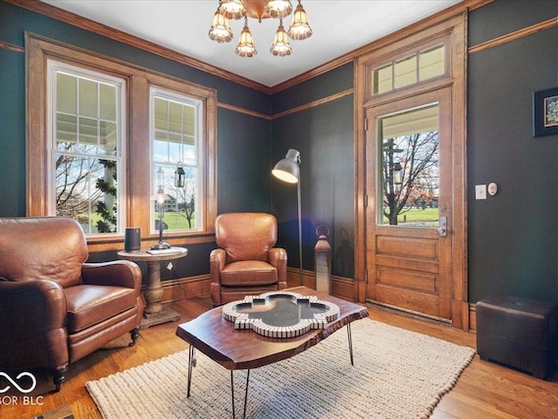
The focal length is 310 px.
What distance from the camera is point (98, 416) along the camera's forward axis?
164cm

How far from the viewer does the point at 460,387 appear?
188 centimetres

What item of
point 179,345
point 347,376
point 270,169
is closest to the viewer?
point 347,376

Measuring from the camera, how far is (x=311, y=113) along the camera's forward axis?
13.5 feet

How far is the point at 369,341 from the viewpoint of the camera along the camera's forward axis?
2.47 metres

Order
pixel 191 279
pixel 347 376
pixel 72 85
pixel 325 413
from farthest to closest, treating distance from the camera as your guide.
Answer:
pixel 191 279
pixel 72 85
pixel 347 376
pixel 325 413

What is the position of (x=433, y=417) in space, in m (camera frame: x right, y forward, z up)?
(0.81, 1.61, -1.09)

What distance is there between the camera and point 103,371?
2.08m

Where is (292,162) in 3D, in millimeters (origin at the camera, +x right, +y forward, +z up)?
(145, 3296, 503)

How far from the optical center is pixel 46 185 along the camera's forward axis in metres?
2.86

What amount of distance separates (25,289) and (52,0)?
2.51 m

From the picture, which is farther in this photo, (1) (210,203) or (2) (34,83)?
(1) (210,203)

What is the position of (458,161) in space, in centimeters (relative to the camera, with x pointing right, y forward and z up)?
(162, 279, 44)

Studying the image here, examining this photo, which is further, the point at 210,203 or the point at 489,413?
the point at 210,203

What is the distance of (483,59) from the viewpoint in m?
2.66

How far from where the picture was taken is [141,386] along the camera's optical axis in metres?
1.88

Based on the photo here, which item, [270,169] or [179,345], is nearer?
[179,345]

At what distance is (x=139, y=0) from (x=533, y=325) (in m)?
3.92

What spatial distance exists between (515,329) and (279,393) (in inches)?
63.6

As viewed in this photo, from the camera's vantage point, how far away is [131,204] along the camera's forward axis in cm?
335

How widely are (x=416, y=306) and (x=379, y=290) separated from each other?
1.36 ft

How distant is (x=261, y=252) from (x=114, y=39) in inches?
108

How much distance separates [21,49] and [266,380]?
337cm
